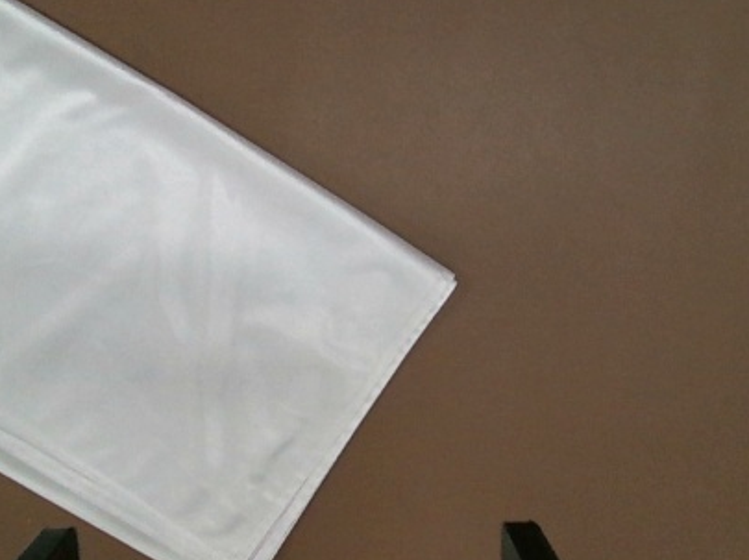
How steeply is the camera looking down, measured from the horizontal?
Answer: About 82 degrees
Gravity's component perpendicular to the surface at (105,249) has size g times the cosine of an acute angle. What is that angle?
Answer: About 1 degree
